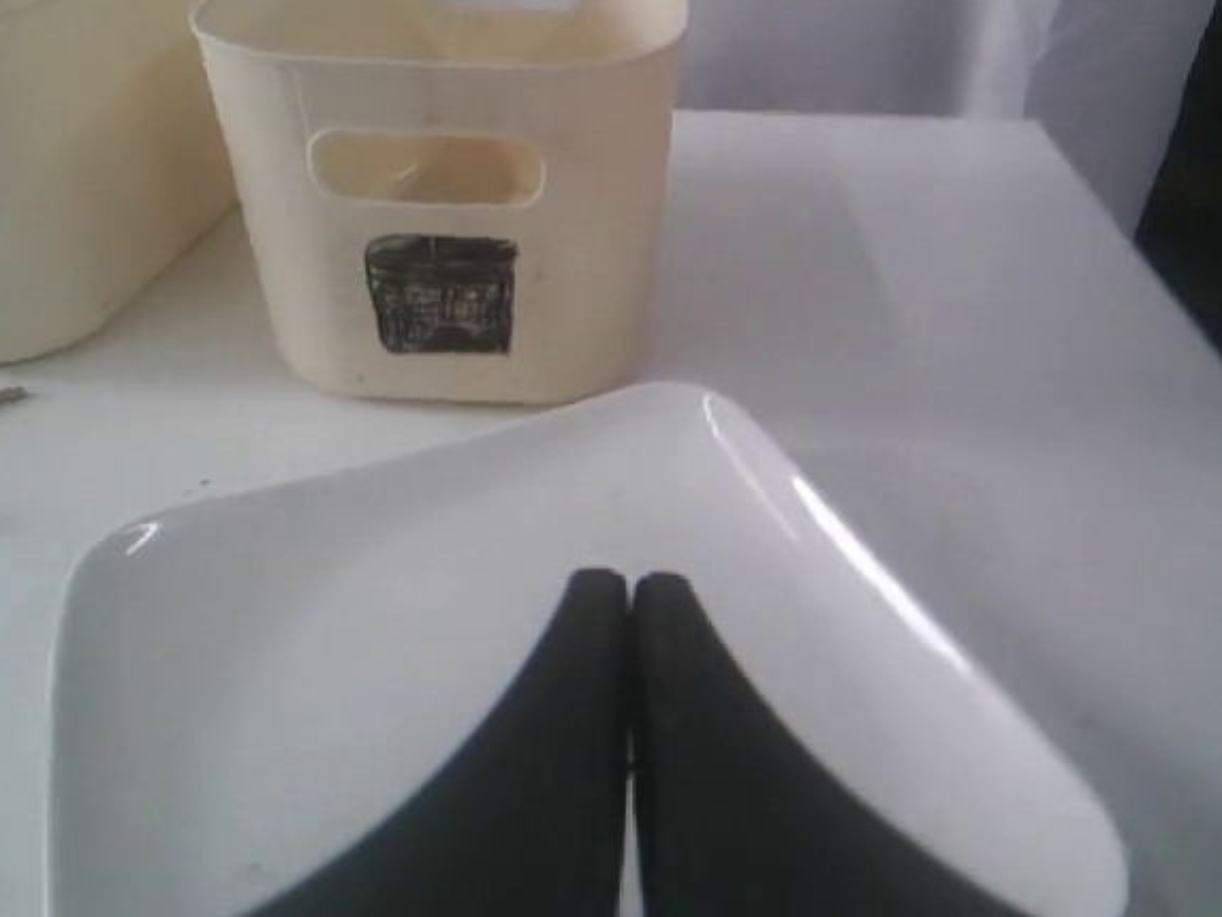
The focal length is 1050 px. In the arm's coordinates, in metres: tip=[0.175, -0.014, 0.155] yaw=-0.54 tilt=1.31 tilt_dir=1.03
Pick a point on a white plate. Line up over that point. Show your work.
White plate: at (276, 655)
Where the gripper would land: below the image
Error right in the image ≈ -0.097 m
Error up in the image ≈ 0.128 m
Image right, in the arm's axes = (cos(yaw), sin(yaw)) = (cos(-0.54), sin(-0.54)) = (0.858, -0.514)
Image up, in the arm's axes = (-sin(yaw), cos(yaw)) = (0.514, 0.858)
Move = error right × image right + error up × image up = -0.097 × (0.858, -0.514) + 0.128 × (0.514, 0.858) = (-0.017, 0.160) m
New position = tip + move = (0.175, -0.014) + (-0.017, 0.160) = (0.158, 0.146) m
Distance to move = √((-0.017)² + 0.160²) = 0.161 m
Lined up already (within 0.02 m)? 0.161 ≥ 0.02, so no
